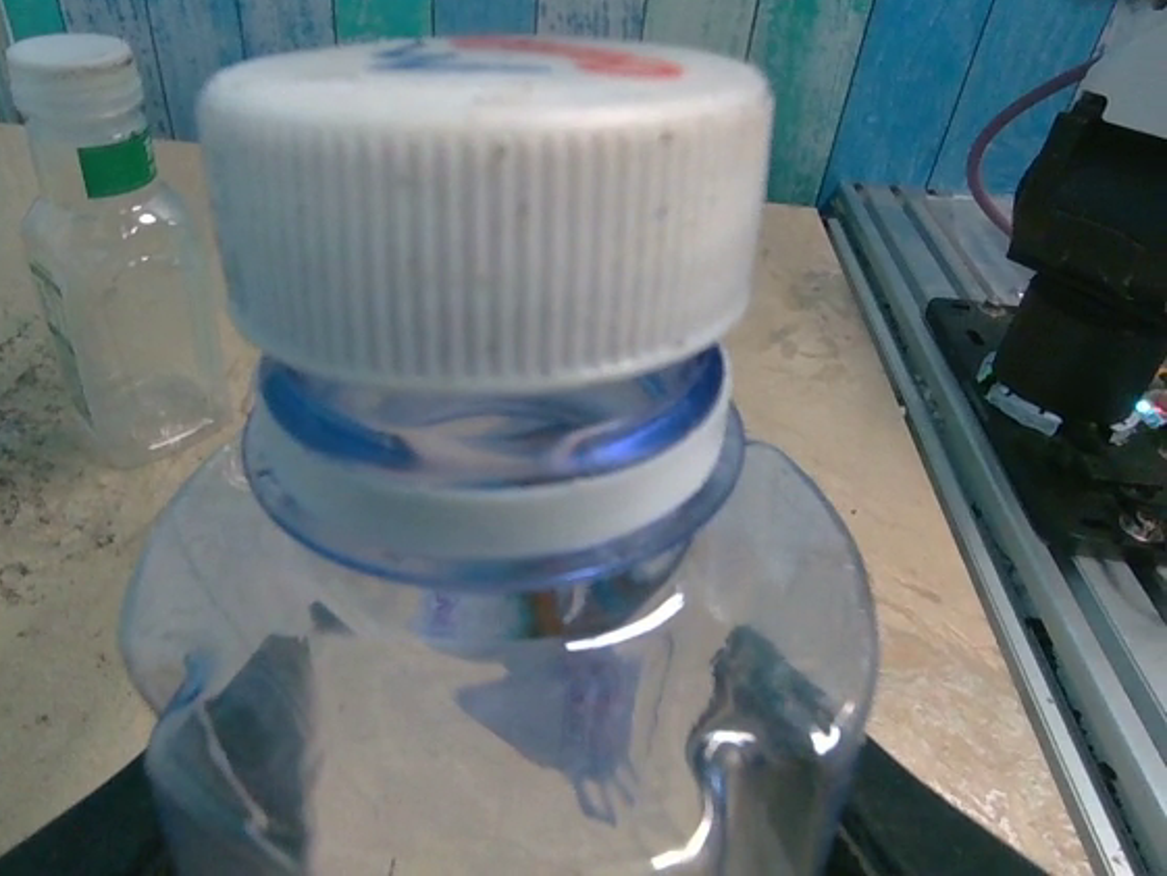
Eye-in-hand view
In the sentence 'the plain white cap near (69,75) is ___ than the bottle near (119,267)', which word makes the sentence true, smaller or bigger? smaller
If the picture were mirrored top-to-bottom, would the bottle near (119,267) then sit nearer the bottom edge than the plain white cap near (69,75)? no
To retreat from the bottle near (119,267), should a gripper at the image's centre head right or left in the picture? right
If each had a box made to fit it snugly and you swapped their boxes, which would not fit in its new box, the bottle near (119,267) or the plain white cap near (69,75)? the bottle
